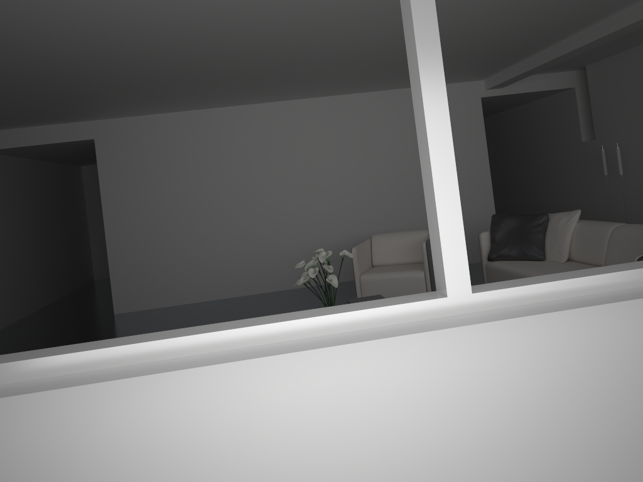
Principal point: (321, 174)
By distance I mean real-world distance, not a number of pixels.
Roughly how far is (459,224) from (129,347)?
3.48 ft

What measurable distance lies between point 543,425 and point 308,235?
17.7 feet

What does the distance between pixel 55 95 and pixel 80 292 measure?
511 centimetres

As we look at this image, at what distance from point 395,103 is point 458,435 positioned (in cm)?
587

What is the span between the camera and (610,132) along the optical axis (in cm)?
720

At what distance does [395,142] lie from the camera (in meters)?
7.54

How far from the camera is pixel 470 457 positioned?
6.68 feet

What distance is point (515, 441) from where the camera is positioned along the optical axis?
81.0 inches

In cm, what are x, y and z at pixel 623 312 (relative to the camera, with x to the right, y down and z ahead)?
(116, 53, 212)

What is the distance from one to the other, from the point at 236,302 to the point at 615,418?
5.30m

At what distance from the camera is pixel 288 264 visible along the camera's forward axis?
732 centimetres

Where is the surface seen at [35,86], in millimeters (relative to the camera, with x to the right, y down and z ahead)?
(-2550, -783, 4929)

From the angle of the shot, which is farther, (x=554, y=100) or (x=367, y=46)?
(x=554, y=100)

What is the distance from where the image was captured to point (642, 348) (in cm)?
212

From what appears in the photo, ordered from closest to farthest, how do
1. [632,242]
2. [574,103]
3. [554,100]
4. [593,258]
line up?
[632,242]
[593,258]
[574,103]
[554,100]

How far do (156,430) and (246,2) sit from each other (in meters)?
2.47

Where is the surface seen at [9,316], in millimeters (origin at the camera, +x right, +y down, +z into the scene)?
(-4082, 1859, 7239)

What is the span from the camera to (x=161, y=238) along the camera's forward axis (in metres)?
7.16

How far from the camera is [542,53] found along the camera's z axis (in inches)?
241

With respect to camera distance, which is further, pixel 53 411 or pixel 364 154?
pixel 364 154

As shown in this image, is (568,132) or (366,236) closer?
(366,236)

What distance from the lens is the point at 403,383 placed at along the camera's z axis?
2018mm

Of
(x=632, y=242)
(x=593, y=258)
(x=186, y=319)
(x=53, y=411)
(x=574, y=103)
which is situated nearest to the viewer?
(x=53, y=411)
